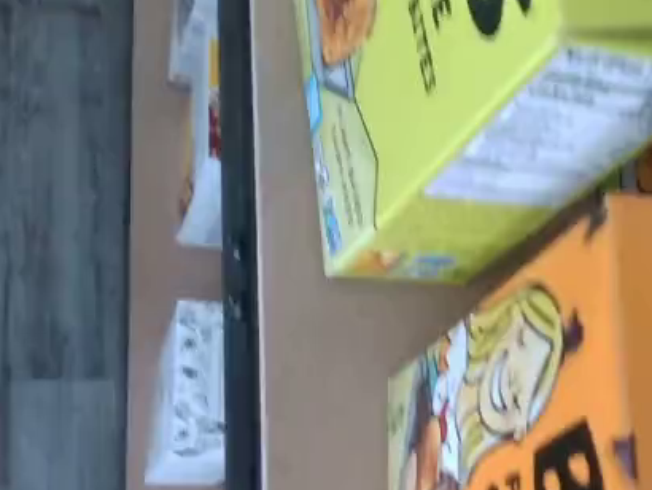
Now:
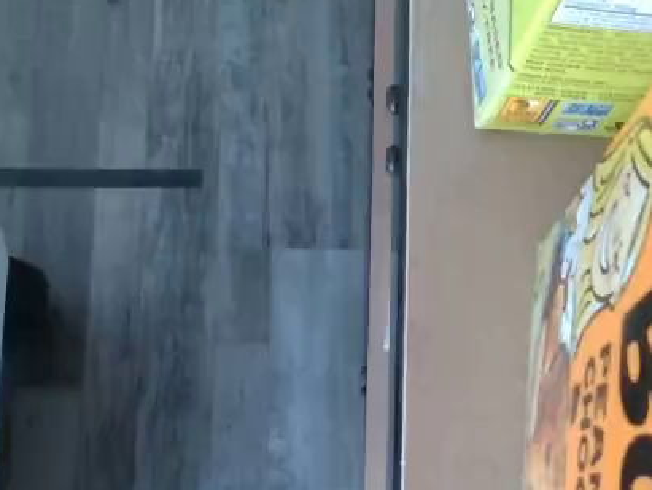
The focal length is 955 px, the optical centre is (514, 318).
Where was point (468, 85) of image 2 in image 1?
[317, 237]
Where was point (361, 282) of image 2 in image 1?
[115, 415]
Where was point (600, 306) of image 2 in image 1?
[498, 440]
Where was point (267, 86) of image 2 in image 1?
[8, 211]
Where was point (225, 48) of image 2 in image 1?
out of view
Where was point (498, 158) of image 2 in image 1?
[348, 303]
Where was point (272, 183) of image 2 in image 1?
[12, 313]
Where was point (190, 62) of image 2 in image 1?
out of view
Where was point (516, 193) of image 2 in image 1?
[365, 334]
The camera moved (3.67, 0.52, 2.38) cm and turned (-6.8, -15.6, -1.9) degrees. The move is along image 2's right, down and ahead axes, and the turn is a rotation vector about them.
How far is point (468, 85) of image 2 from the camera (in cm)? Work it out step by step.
Match in image 1: (317, 237)
Lens distortion: small
Corrected for the turn = (317, 237) rotated by (6.8, 15.6, 1.9) degrees = (584, 121)
Shift in x = 584 - 468 = 116 px
Pixels from centre = 584 - 514 = 70 px
Depth = (focal length × move right - pixels from centre × move ahead) / shift = (955 × 3.67 - 70 × 2.38) / 116 = (3504.85 - 166.6) / 116 = 3338.25 / 116 = 28.8 cm
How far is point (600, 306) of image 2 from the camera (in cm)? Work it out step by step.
Match in image 1: (498, 440)
Lens distortion: small
Corrected for the turn = (498, 440) rotated by (6.8, 15.6, 1.9) degrees = (760, 331)
Shift in x = 760 - 600 = 160 px
Pixels from centre = 760 - 514 = 246 px
Depth = (focal length × move right - pixels from centre × move ahead) / shift = (955 × 3.67 - 246 × 2.38) / 160 = (3504.85 - 585.48) / 160 = 2919.37 / 160 = 18.2 cm
